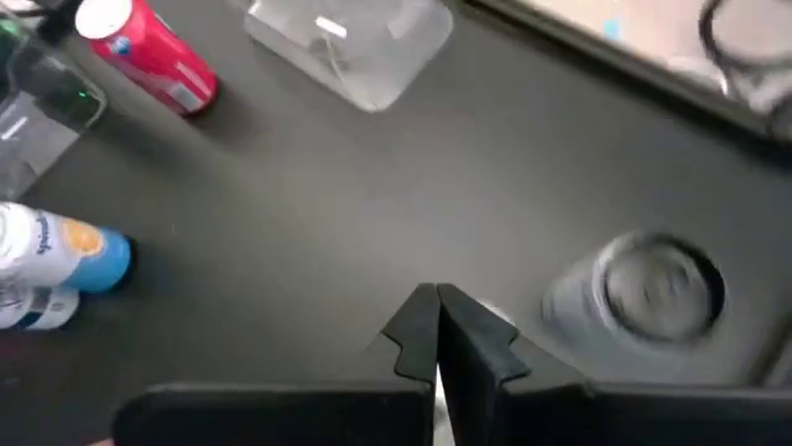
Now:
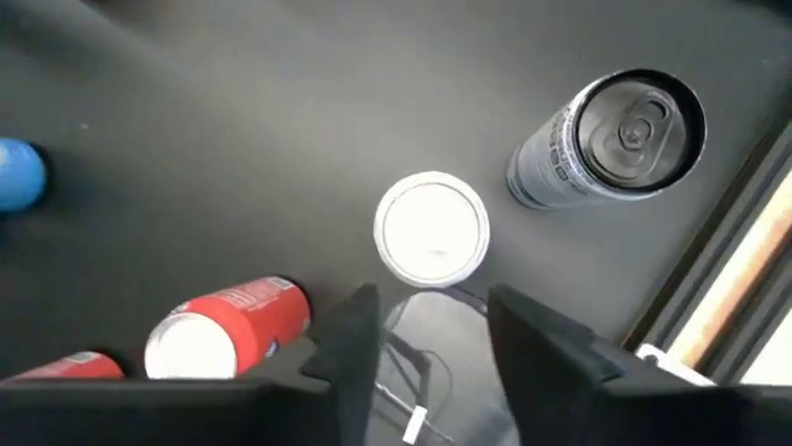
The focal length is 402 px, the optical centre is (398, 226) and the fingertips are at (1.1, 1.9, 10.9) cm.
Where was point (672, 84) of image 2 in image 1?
[692, 252]
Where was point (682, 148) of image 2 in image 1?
[705, 306]
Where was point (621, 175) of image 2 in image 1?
[647, 323]
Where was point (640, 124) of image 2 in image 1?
[664, 283]
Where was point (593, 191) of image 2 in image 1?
[618, 335]
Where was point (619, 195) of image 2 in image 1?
[642, 342]
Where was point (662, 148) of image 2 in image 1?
[685, 305]
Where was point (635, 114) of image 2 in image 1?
[659, 274]
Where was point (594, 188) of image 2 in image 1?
[619, 333]
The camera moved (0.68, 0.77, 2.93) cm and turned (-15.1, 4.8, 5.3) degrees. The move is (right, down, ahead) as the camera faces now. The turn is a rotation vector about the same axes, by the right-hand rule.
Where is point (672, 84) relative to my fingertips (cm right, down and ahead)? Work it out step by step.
Match in image 1: (692, 252)
Lens distortion: small
With the camera's turn undone = (692, 252) rotated by (15.1, -4.8, -5.3) degrees = (646, 121)
Disparity in y = 121 - 84 = 37 px
Pixels from centre = 121 - 226 = -105 px
Depth = (focal length × move down - pixels from centre × move ahead) / disparity = (402 × 0.77 - (-105) × 2.93) / 37 = (309.54 - (-307.65)) / 37 = 617.19 / 37 = 16.7 cm
Right of the camera ≈ 11.5 cm
Down from the camera ≈ -6.0 cm
From the fingertips = (right, down, depth) - fingertips = (11.5, -6.0, 16.7) - (1.1, 1.9, 10.9) = (10.4, -7.9, 5.8) cm
Between the fingers? no
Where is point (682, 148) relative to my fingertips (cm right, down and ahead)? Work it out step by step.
Match in image 1: (705, 306)
Lens distortion: small
With the camera's turn undone = (705, 306) rotated by (15.1, -4.8, -5.3) degrees = (654, 172)
Disparity in x = 654 - 682 = -28 px
Pixels from centre = 654 - 398 = 256 px
Depth = (focal length × move right - pixels from centre × move ahead) / disparity = (402 × 0.68 - 256 × 2.93) / (-28) = (273.36 - 750.08) / (-28) = -476.72 / (-28) = 17.0 cm
Right of the camera ≈ 12.2 cm
Down from the camera ≈ -3.4 cm
From the fingertips = (right, down, depth) - fingertips = (12.2, -3.4, 17.0) - (1.1, 1.9, 10.9) = (11.1, -5.3, 6.1) cm
Between the fingers? no
